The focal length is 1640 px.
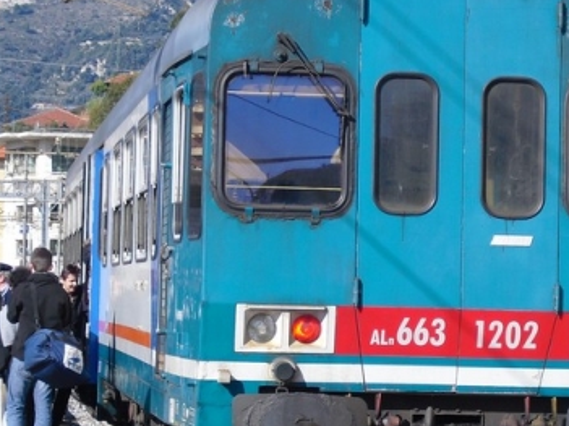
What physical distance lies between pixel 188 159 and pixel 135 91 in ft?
12.2

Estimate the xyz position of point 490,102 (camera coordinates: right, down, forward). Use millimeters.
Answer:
(1061, -568, 8474)

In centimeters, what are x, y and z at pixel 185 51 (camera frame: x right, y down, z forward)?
(-53, -87, 887)

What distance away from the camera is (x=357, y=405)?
7809mm

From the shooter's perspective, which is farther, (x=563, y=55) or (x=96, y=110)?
(x=96, y=110)

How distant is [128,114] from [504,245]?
4.80 meters

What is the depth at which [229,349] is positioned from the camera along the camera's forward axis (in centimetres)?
806

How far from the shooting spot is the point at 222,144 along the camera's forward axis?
27.0 feet

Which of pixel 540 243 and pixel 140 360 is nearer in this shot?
pixel 540 243

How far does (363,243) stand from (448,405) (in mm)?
917

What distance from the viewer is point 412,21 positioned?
847 cm

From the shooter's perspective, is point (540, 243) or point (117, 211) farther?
point (117, 211)

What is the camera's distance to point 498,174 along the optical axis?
844cm

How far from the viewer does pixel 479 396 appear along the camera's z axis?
27.0 ft

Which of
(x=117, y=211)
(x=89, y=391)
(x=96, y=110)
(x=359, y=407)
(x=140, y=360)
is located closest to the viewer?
(x=359, y=407)

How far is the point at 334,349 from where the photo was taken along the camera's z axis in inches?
318

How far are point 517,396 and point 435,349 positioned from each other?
0.50 meters

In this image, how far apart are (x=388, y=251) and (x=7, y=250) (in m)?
72.4

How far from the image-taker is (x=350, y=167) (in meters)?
8.28

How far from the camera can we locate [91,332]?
16.2 meters

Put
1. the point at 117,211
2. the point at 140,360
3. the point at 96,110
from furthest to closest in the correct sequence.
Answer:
the point at 96,110 > the point at 117,211 > the point at 140,360

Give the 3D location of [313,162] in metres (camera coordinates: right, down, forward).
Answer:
(0.15, -0.25, 8.26)

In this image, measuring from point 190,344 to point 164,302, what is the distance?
955 mm
